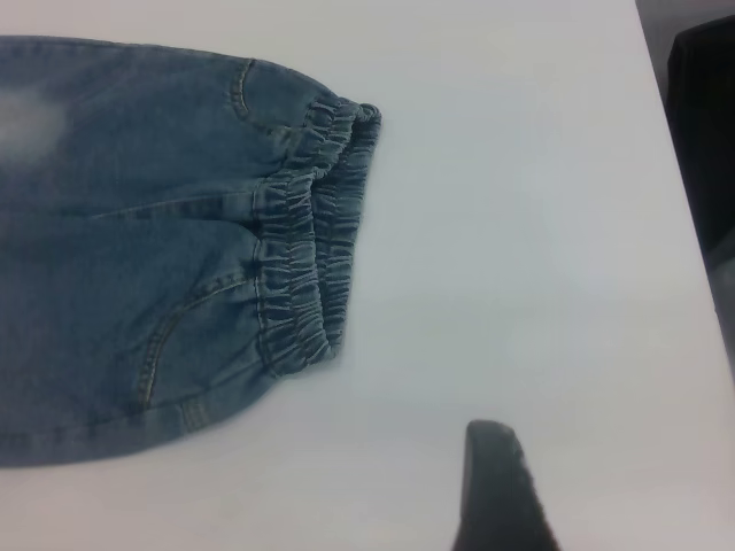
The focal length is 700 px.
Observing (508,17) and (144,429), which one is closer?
(144,429)

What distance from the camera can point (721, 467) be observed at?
0.41 m

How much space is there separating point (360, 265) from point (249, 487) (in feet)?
0.56

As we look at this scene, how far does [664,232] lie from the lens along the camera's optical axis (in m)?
0.50

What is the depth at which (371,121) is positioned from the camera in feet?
1.87

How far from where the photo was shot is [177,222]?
51.4 cm

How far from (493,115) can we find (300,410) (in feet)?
0.96

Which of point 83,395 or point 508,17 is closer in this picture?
point 83,395

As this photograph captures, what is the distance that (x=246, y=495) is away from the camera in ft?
1.39

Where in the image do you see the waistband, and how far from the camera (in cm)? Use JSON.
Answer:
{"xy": [304, 247], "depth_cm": 49.8}

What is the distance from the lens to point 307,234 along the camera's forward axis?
50.6 cm

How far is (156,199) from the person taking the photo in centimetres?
53.5

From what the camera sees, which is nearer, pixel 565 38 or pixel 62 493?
pixel 62 493

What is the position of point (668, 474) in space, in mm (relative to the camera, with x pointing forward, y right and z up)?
(413, 180, -113)

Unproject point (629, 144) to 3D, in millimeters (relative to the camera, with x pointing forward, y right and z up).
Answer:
(548, 209, 108)

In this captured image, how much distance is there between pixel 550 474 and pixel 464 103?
312mm

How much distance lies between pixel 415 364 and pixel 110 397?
0.644 ft

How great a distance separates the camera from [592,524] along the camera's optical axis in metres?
0.40
